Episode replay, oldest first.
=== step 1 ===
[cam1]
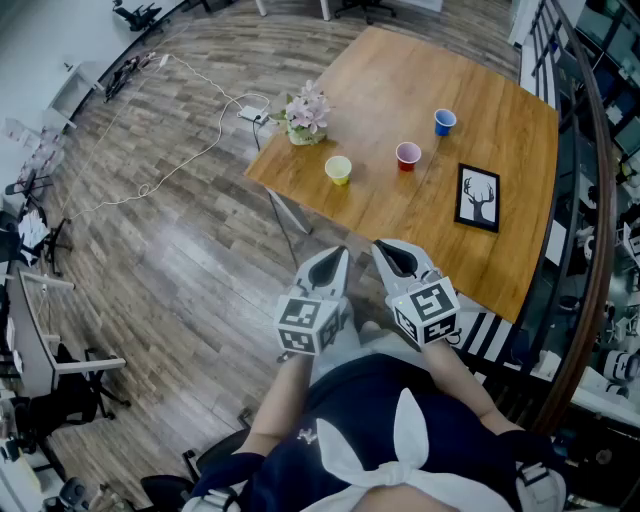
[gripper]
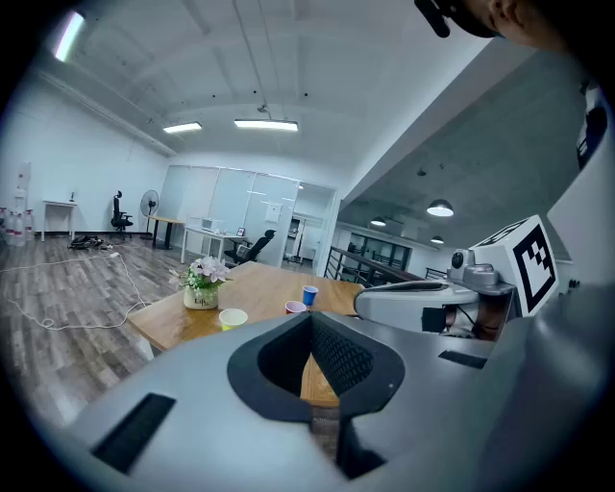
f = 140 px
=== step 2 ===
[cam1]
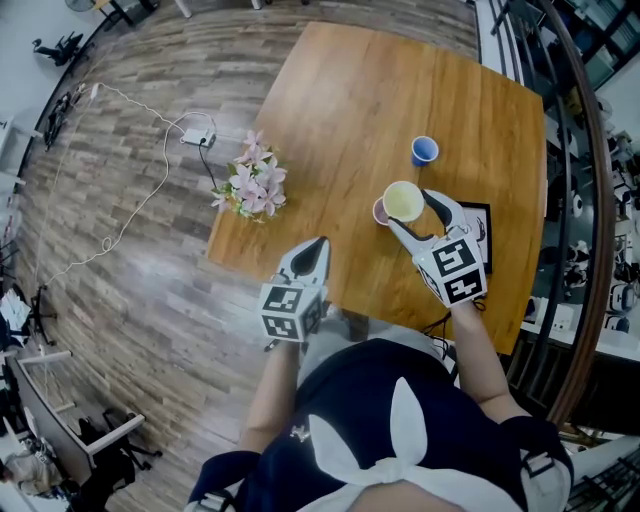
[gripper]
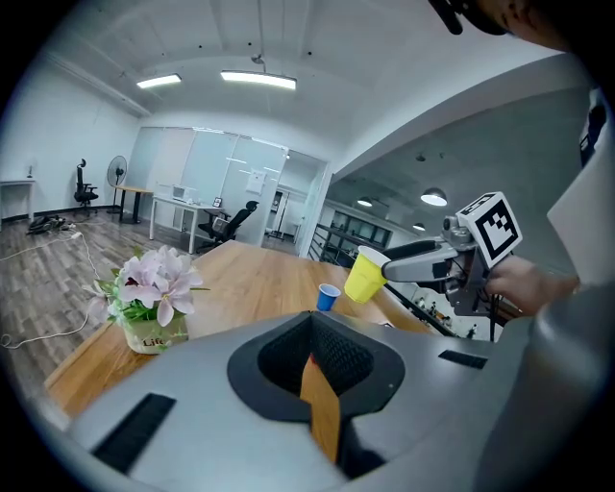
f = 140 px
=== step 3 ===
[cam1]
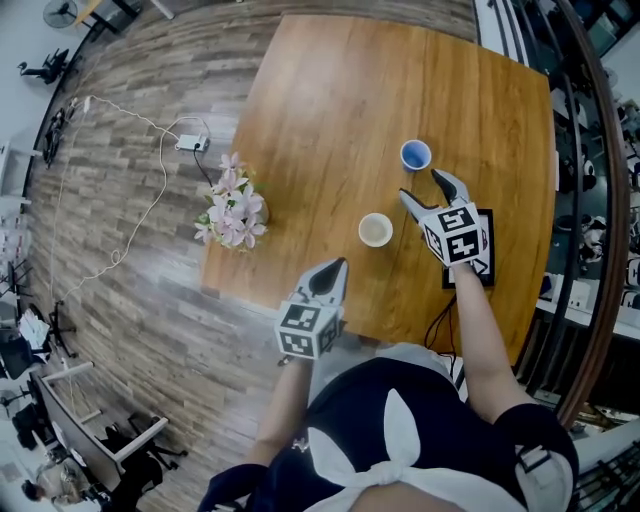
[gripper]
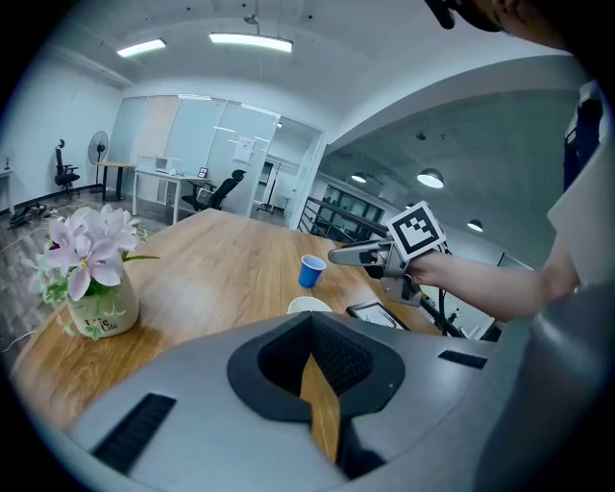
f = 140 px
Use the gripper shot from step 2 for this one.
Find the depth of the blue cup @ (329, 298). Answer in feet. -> About 1.5 feet
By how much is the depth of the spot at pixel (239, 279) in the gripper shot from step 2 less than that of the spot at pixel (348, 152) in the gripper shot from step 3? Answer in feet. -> 11.4 feet
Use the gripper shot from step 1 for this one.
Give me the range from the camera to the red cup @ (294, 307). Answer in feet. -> About 1.7 feet
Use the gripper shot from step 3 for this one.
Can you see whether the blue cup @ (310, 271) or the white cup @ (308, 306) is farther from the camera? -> The blue cup
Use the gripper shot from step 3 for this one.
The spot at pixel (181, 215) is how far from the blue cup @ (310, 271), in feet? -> About 10.5 feet
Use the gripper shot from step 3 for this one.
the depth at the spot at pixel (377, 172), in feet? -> About 14.2 feet
